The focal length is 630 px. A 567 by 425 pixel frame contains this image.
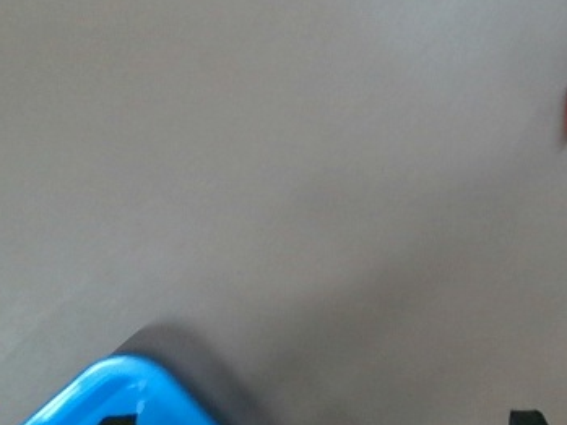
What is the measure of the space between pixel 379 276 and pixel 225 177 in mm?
113

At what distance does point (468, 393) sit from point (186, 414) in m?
0.174

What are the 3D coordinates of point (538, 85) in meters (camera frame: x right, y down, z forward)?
(0.147, -0.074, 0.347)

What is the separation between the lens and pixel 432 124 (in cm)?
36.3

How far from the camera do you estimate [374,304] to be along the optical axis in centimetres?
38.9

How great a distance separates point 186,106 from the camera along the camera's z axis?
390mm

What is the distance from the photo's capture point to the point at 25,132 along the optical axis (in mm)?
414

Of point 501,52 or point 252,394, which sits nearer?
point 501,52

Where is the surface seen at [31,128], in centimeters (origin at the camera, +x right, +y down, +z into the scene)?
(-15.5, -5.3, 41.2)

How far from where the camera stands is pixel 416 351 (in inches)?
15.33

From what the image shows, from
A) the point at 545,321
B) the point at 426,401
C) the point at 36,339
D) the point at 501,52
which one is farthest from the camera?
the point at 36,339

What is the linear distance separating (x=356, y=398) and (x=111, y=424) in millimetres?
278

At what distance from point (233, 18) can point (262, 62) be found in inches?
1.21

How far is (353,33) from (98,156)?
6.90 inches

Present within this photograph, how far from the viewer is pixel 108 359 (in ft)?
1.291

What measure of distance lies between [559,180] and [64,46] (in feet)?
1.016

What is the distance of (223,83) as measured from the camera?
383mm

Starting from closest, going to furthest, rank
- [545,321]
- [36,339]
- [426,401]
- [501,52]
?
[501,52], [545,321], [426,401], [36,339]

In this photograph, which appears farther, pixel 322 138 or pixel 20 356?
pixel 20 356

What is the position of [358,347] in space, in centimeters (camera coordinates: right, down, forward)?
(4.8, 8.5, 39.6)

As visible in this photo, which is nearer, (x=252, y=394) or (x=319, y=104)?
(x=319, y=104)

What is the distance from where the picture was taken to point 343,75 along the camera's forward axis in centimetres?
36.8

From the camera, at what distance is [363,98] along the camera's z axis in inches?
14.49
